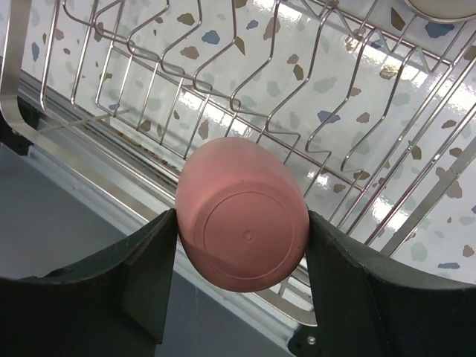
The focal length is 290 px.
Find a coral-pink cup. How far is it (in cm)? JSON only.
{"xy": [242, 223], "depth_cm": 11.7}
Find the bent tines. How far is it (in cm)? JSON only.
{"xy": [245, 82], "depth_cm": 27.9}
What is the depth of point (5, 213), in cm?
44.6
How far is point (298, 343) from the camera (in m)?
0.319
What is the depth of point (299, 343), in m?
0.319
